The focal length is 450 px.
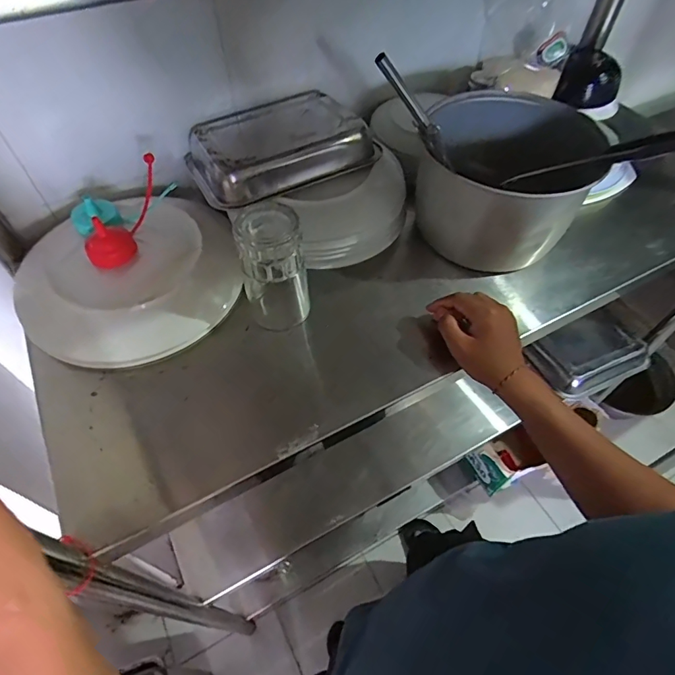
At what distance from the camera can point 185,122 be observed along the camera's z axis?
2.192ft

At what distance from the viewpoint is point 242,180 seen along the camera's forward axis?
57.9cm

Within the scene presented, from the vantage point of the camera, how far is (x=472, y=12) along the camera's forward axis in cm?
72.9

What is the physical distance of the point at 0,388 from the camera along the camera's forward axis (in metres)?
0.73

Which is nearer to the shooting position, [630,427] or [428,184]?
[428,184]

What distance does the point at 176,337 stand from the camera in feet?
1.81

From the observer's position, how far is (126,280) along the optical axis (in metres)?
0.57

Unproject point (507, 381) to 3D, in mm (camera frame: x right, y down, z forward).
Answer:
(192, 50, 505)

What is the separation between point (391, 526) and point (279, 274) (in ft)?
3.61

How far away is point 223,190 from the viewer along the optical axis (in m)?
0.58

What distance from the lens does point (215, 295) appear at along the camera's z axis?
1.851ft

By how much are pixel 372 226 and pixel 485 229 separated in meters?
0.15

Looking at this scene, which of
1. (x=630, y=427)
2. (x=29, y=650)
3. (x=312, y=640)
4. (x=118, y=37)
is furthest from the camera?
(x=630, y=427)

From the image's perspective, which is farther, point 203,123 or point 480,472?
point 480,472

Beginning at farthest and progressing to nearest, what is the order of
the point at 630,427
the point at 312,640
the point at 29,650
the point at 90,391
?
the point at 630,427, the point at 312,640, the point at 90,391, the point at 29,650

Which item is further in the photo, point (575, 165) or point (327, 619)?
point (327, 619)

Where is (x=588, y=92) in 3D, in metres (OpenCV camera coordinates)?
(0.478, -0.465, 0.848)

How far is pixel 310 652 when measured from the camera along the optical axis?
1254 millimetres

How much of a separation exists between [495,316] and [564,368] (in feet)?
1.77

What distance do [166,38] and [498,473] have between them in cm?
118.5

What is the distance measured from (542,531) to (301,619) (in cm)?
81.0

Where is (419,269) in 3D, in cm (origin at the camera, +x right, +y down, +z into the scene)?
(12.2, -10.1, 66.4)

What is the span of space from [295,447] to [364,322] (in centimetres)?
19.4
